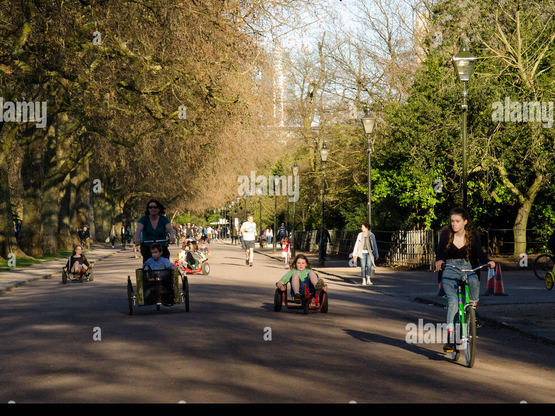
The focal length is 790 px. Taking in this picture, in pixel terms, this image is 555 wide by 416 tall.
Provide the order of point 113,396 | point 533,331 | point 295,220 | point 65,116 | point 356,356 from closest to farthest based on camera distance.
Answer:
point 113,396
point 356,356
point 533,331
point 65,116
point 295,220

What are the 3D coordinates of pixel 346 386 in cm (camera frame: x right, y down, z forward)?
(65, 167, 738)

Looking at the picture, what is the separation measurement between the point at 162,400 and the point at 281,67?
29.5m

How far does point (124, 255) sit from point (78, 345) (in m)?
38.8

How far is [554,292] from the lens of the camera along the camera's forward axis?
63.5 ft

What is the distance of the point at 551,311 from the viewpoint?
14.9m

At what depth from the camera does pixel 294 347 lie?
32.5 ft

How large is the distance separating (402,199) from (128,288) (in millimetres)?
19721

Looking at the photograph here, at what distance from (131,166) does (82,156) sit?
599 centimetres

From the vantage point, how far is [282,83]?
4064 cm

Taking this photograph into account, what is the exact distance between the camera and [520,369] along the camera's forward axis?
890cm

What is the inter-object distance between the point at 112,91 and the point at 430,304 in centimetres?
1335

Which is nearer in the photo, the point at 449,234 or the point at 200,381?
the point at 200,381

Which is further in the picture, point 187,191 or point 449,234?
point 187,191

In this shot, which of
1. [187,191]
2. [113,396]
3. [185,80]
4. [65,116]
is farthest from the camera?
[187,191]

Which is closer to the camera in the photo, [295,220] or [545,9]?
[545,9]

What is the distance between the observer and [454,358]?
31.0ft

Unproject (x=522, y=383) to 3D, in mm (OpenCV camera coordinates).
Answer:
(2446, 1755, 7889)

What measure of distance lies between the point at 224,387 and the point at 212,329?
14.1 feet

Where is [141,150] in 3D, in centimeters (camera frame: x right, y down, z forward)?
(-667, -281, 3876)

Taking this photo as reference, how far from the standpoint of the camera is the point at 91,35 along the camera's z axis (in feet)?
79.9

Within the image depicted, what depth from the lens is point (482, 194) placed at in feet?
103

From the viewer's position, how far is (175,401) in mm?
6512
